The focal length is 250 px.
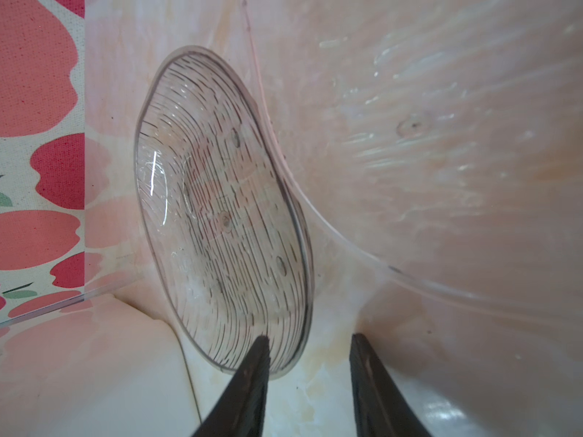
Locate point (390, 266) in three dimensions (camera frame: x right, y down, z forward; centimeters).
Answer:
(3.3, 1.5, 8.1)

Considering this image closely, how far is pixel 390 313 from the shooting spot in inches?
3.30

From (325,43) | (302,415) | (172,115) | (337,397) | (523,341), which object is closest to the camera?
(523,341)

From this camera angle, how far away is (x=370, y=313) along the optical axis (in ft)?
0.294

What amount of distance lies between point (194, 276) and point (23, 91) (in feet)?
1.135

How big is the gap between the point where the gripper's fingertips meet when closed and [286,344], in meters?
0.034

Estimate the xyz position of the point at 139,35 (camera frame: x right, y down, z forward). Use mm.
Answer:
(-106, -121, 176)

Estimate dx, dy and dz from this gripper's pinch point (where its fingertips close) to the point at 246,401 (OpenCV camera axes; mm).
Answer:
(-18, -4, -30)

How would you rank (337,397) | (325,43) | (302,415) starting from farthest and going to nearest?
(302,415), (337,397), (325,43)

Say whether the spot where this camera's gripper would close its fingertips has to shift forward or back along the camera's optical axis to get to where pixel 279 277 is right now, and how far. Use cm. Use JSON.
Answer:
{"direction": "forward", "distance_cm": 2.3}

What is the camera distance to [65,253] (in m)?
0.579

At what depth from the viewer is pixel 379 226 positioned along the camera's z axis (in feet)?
0.264

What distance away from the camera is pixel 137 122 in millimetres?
204

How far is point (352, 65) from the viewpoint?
0.250 feet

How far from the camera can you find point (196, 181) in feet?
0.503

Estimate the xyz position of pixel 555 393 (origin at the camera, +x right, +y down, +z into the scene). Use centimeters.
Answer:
(6.5, 4.1, 5.8)

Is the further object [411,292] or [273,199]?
[273,199]

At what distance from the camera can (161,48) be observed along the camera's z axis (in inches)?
6.20

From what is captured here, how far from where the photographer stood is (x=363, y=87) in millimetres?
75

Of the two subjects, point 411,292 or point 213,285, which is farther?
point 213,285

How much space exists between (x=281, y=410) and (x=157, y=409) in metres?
0.130

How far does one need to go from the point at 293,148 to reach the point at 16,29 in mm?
380

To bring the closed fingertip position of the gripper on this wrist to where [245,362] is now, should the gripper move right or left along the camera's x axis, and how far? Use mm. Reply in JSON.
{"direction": "left", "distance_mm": 21}

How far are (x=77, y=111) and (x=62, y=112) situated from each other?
1.6 centimetres

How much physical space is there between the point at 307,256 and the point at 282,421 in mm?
102

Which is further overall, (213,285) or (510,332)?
(213,285)

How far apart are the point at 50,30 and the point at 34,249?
42.6 cm
